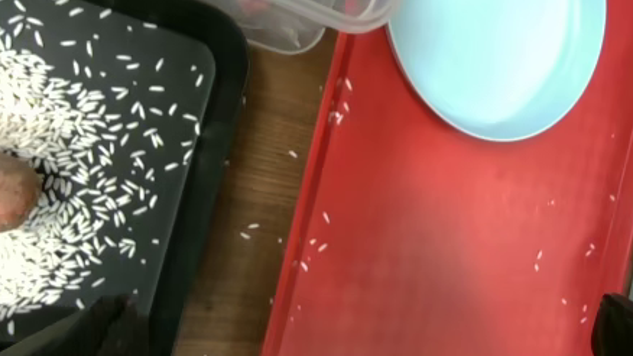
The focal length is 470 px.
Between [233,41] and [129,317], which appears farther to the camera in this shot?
[233,41]

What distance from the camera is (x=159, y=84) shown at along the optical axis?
245mm

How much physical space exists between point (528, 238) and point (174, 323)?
0.833 feet

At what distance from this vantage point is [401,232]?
12.04 inches

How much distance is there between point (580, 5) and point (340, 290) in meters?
0.27

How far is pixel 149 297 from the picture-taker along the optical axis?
0.26 metres

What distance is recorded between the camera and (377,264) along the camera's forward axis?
30.3cm

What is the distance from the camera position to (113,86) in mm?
238

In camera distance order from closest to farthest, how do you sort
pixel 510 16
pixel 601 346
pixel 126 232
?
pixel 601 346 → pixel 126 232 → pixel 510 16

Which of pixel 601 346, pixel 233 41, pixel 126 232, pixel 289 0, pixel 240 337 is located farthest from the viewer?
pixel 240 337

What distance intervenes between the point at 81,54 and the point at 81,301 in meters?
0.12

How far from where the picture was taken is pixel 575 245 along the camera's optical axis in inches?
14.31

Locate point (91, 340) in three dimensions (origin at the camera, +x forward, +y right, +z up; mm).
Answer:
(85, -38, -27)

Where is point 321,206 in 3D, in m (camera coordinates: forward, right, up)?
(0.284, 0.004, -0.017)

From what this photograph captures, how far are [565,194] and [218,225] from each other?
10.38 inches

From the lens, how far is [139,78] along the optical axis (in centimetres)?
24.2

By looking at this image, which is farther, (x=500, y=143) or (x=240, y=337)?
(x=500, y=143)

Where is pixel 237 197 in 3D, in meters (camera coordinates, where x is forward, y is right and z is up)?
(0.270, -0.043, -0.010)

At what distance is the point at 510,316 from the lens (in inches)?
13.76

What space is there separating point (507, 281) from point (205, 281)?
21.8 centimetres

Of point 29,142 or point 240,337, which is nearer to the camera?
point 29,142

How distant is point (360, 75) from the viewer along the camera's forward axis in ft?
0.92

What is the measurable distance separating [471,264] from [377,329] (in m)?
0.08
